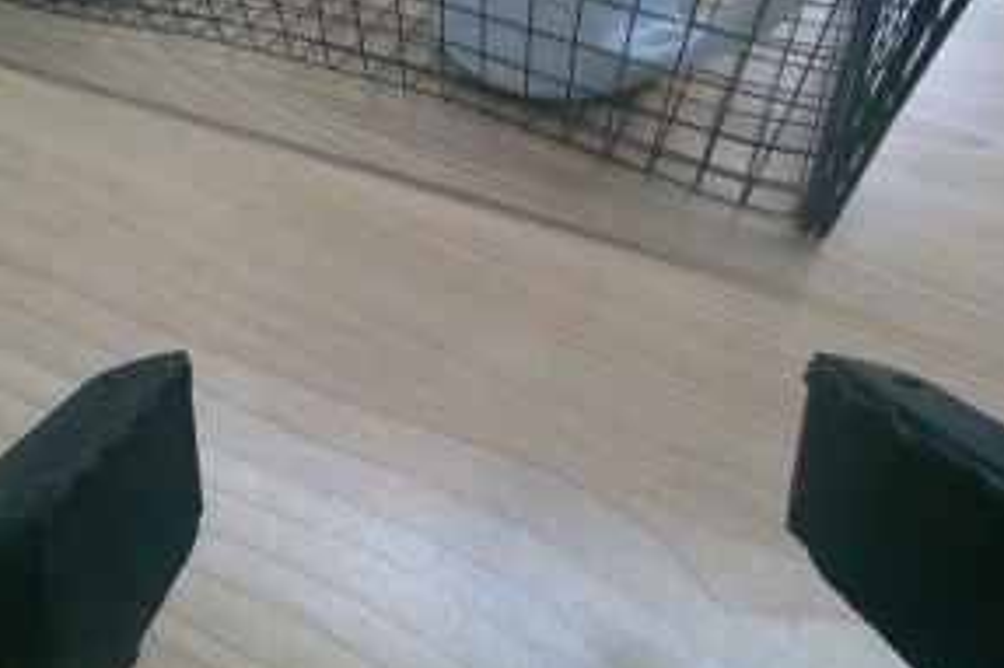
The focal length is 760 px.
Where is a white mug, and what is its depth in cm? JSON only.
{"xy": [568, 5], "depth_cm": 20.1}
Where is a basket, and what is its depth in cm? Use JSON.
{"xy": [617, 61], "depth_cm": 20.8}
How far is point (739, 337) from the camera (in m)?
0.181
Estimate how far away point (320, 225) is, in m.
0.207
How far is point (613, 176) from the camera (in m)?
0.213
